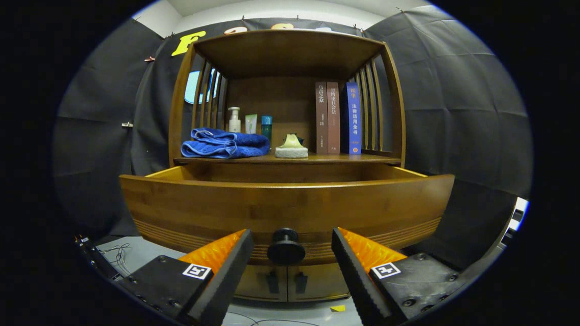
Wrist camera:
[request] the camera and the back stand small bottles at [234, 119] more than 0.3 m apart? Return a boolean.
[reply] true
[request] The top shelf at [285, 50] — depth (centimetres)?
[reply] About 40.1 cm.
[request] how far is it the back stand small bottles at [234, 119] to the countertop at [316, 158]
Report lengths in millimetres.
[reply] Close to 367 mm.
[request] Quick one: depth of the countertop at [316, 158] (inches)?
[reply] Looks like 13.7 in.
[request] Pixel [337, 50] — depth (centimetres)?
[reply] Pixel [337, 50] sits about 38.1 cm away.
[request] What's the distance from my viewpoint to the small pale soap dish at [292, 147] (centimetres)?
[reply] Estimated at 36.0 cm.
